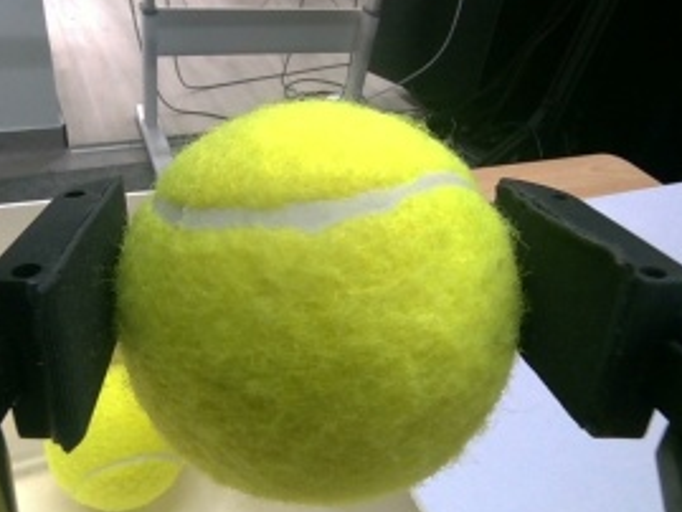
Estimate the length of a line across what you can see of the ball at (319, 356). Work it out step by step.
Actual size ≈ 5.1 cm
Edges: (319, 100), (319, 500)
Apparent size = 500 − 100 = 400 px
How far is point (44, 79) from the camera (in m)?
1.519
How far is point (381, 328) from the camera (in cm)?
5.8
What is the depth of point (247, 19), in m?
1.760
